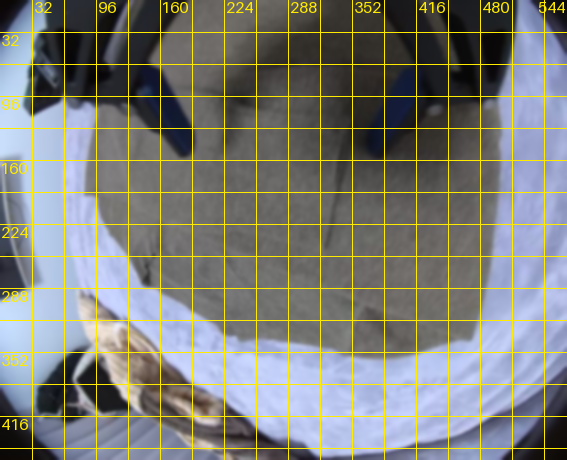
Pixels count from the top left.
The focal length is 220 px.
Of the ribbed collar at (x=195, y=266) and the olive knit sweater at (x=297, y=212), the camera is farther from the ribbed collar.
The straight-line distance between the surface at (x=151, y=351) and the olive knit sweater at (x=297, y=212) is 15.3 inches.
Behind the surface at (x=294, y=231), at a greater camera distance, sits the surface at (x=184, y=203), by 1.4 inches.
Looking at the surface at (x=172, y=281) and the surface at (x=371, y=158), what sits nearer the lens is the surface at (x=371, y=158).
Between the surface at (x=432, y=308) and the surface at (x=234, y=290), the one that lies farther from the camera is the surface at (x=234, y=290).
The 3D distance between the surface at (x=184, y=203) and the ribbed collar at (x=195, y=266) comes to 2.2 inches.
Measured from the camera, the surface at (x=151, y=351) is 11.7 inches away.
